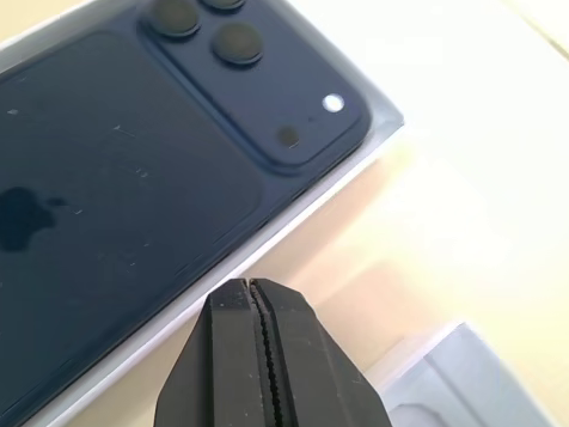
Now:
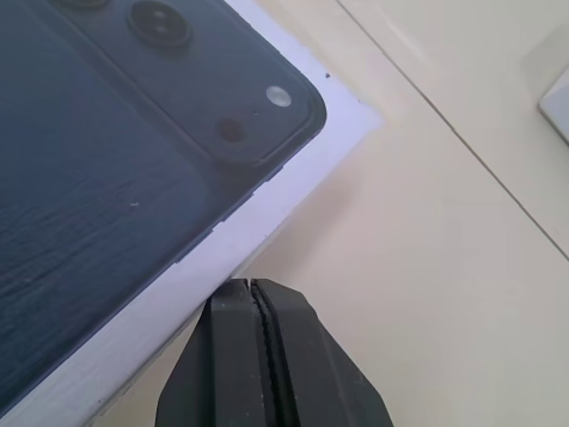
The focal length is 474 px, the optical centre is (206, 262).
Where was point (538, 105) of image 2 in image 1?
out of view
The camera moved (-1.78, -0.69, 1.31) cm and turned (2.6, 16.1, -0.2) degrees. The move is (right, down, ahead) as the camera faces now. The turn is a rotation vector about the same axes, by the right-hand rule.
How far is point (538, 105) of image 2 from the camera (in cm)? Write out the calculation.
Same point in image 1: out of view, so can't triangulate
Depth by eye ≈ 27.6 cm
